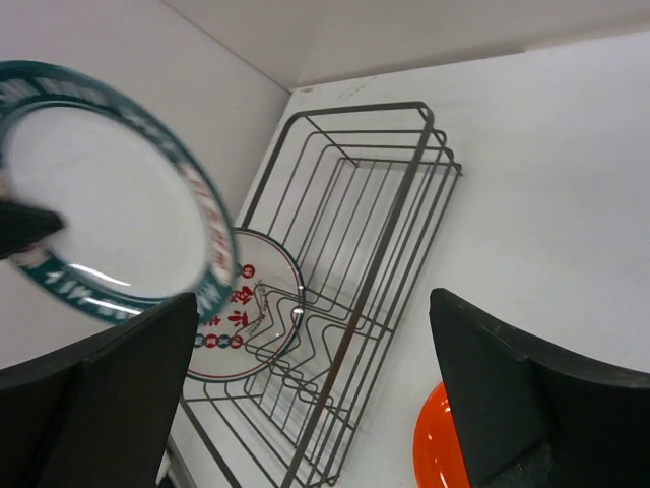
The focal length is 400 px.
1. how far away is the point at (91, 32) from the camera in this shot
Around 63.1cm
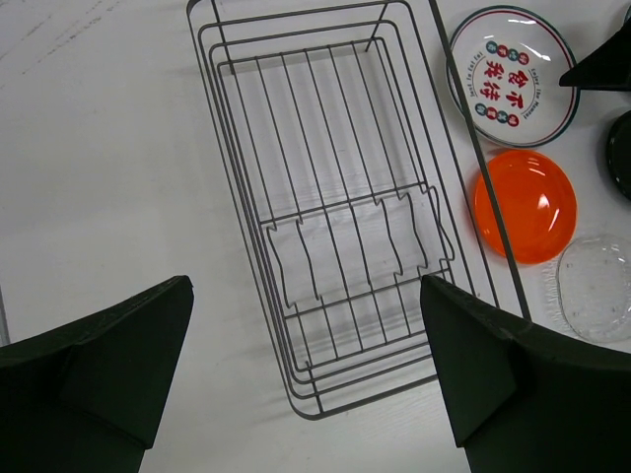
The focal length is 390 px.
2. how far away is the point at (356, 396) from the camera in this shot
Around 44.9cm
